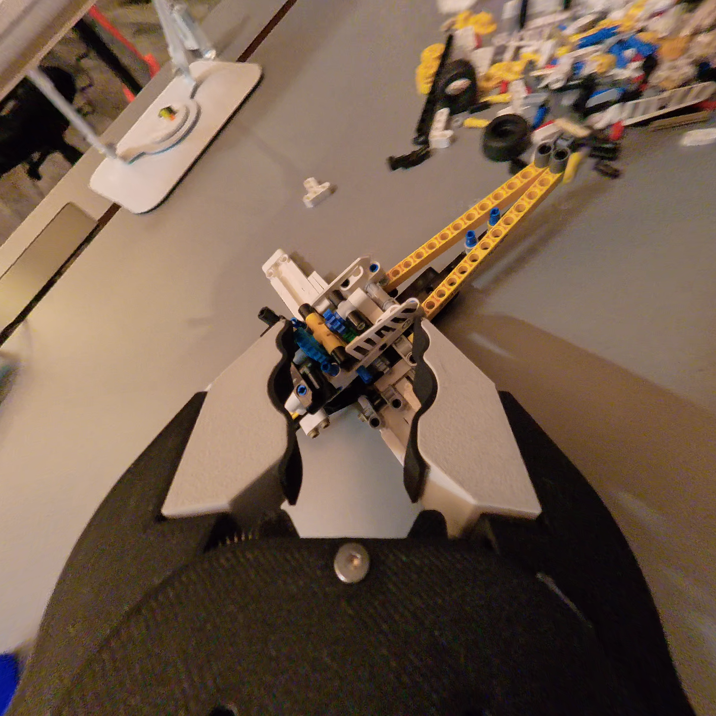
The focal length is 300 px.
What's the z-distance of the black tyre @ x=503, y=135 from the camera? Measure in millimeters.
About 216 mm.
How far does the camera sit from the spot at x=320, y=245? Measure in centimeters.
24.0 cm, roughly.
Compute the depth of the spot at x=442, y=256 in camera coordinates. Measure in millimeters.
Approximately 204 mm.
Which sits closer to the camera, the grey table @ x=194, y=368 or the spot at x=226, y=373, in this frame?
The spot at x=226, y=373, I think.
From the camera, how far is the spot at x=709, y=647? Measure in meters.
Around 0.114 m.
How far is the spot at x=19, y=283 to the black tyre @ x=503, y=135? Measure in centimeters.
I'd say 54.2 cm.
